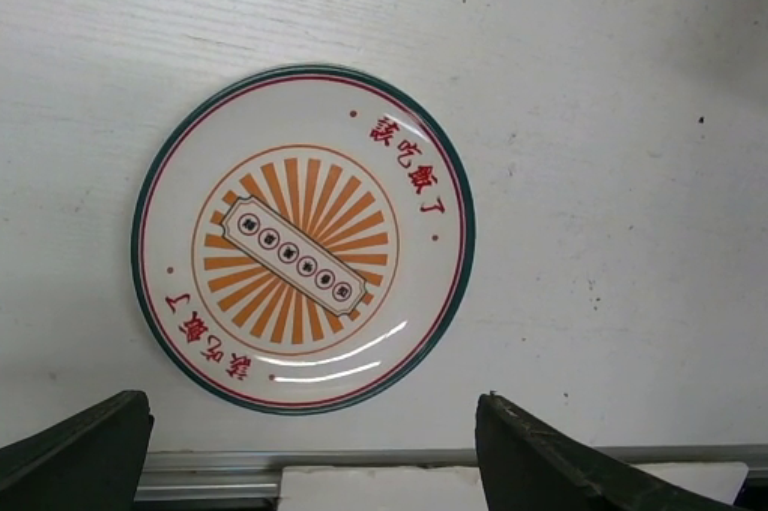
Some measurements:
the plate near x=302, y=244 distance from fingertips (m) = 0.173
